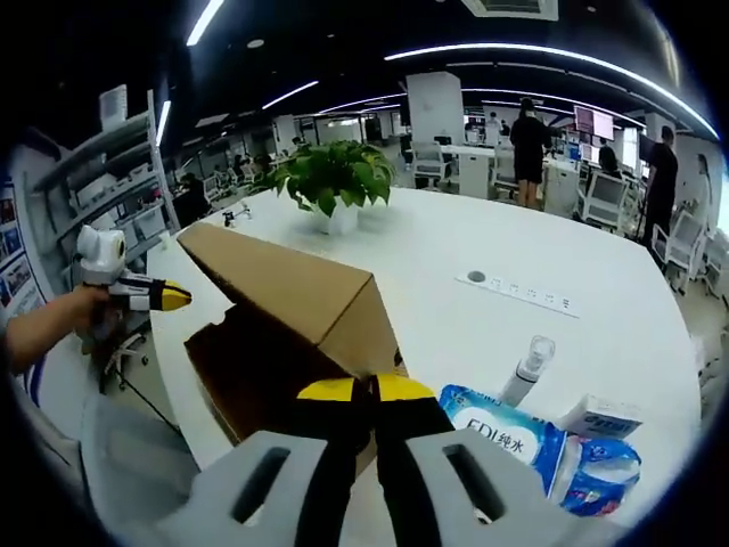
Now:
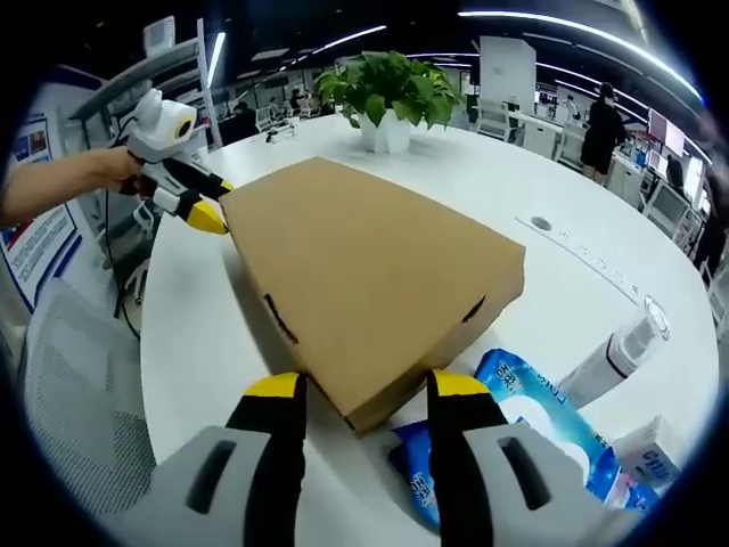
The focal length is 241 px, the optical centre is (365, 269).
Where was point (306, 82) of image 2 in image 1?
[247, 145]
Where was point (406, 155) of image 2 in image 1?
[356, 233]
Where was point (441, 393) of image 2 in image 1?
on the gripper
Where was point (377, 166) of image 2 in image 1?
[333, 250]
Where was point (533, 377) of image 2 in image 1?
[475, 395]
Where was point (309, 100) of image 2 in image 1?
[251, 165]
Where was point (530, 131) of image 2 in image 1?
[464, 163]
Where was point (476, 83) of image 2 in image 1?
[407, 124]
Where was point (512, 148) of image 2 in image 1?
[448, 199]
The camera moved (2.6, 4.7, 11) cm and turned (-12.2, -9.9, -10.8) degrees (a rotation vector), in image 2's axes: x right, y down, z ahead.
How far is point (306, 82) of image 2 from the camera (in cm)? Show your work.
Same point in image 1: (247, 145)
Lens distortion: too large to triangulate
Depth ~ 499.5 cm
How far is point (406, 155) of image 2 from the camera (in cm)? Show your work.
Same point in image 1: (356, 233)
Lens distortion: too large to triangulate
Depth ~ 57.8 cm
